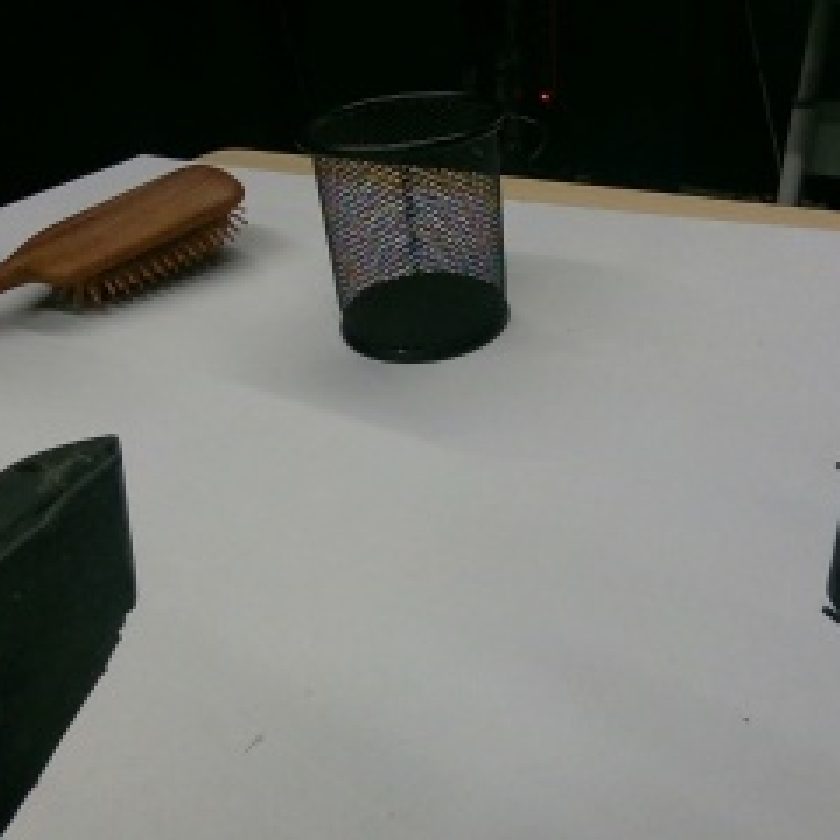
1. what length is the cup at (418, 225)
roughly 125 mm
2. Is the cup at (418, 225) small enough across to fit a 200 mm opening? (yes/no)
yes
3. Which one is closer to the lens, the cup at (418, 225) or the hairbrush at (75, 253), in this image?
the cup
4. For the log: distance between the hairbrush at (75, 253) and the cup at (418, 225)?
roughly 212 mm
